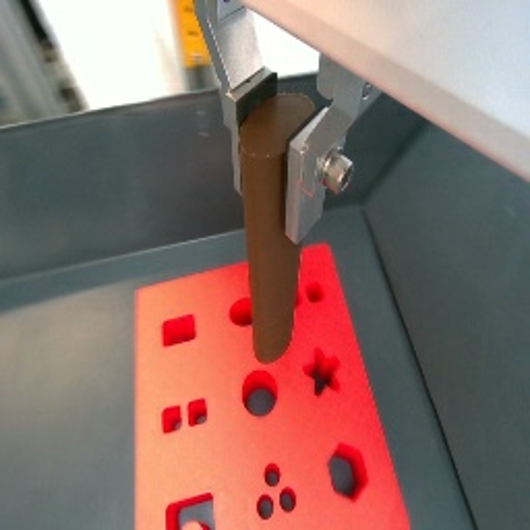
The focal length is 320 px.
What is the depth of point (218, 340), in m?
0.338
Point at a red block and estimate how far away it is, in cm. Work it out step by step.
Location: (297, 439)
Edges: (137, 387), (369, 387)
Size in the image = 369 − 137 = 232 px
Actual size ≈ 22.8 cm
Depth = focal length × actual size ÷ size in the image = 320 × 22.8 ÷ 232 = 31.4 cm
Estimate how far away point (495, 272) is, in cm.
32.1
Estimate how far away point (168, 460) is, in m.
0.291
